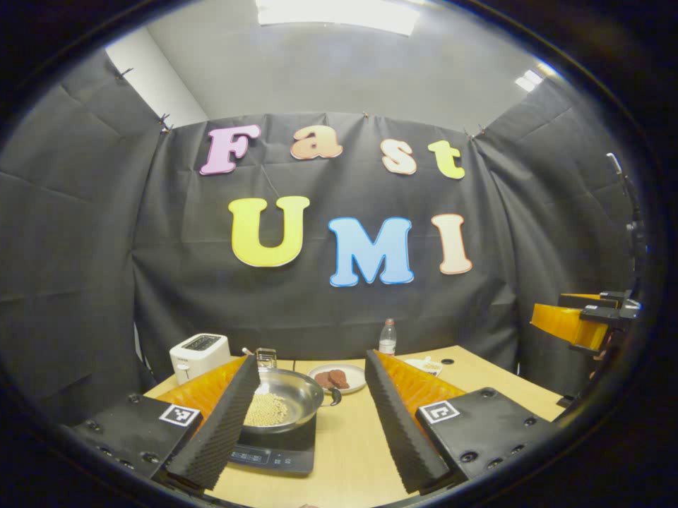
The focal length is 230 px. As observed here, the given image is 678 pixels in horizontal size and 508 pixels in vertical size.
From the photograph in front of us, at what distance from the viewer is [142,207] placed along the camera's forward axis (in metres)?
0.80

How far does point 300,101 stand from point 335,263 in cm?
273.4

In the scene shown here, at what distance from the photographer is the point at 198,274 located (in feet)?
2.71

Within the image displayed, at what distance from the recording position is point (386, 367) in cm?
12.5

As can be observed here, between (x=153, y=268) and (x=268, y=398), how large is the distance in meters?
0.82

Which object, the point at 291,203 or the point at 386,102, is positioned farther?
the point at 386,102

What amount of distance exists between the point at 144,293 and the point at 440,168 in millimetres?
1683

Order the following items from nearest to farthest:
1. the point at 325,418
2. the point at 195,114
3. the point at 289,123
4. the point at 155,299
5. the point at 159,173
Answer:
the point at 325,418 → the point at 155,299 → the point at 159,173 → the point at 289,123 → the point at 195,114

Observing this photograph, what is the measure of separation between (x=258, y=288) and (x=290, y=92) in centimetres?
281.2

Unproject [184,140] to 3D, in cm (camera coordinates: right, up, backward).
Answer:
(-86.6, 77.8, -93.0)

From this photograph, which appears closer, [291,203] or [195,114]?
[291,203]

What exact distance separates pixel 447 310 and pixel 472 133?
4.296 ft

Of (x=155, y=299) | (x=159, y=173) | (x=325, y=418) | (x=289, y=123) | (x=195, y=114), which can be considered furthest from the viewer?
(x=195, y=114)

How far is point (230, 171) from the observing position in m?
0.94

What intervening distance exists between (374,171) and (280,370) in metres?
1.02

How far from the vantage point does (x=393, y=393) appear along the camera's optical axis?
0.298 feet

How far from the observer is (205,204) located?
882mm

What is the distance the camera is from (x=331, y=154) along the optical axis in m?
1.04

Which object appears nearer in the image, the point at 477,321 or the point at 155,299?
the point at 155,299

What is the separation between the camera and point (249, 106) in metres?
2.25

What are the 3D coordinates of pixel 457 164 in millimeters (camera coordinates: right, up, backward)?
(721, 592, -1113)

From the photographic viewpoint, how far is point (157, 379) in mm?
713

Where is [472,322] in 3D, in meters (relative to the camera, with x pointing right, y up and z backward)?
(0.666, -0.370, -0.923)
